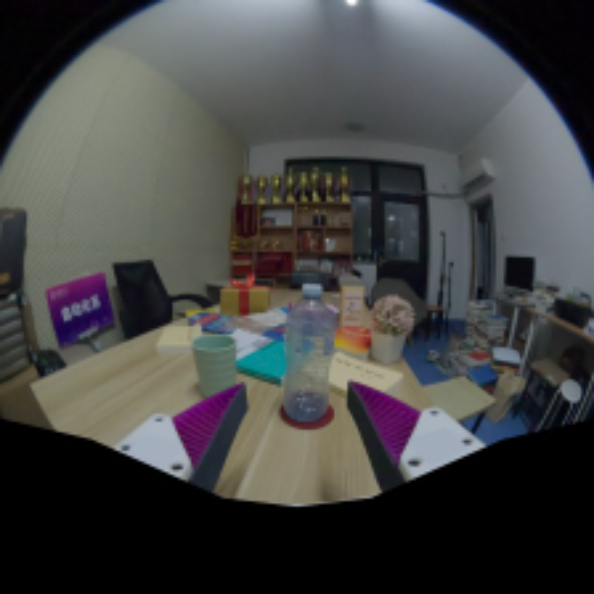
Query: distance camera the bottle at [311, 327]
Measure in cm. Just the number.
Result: 29.0
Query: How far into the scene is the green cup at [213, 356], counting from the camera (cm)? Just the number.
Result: 34.8
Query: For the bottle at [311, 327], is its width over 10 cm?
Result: nope
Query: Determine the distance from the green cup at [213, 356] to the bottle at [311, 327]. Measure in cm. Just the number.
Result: 17.5
